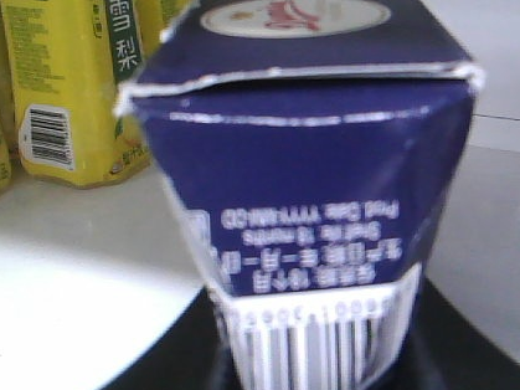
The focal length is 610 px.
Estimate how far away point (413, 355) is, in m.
0.083
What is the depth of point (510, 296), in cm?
22.6
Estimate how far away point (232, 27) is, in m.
0.092
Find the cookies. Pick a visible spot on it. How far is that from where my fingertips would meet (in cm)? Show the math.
Where the fingertips would meet: pixel (314, 293), depth ≈ 12.0 cm
Cookies: pixel (299, 134), depth ≈ 6.8 cm
Forward = object depth − fingertip depth = 6.8 − 12.0 = -5.2 cm
Right of the fingertips ≈ -0.2 cm
Down from the fingertips ≈ -3.1 cm
Straight-line distance = √(forward² + right² + down²) = √((-5.2)² + (-0.2)² + (-3.1)²) = 6.1 cm
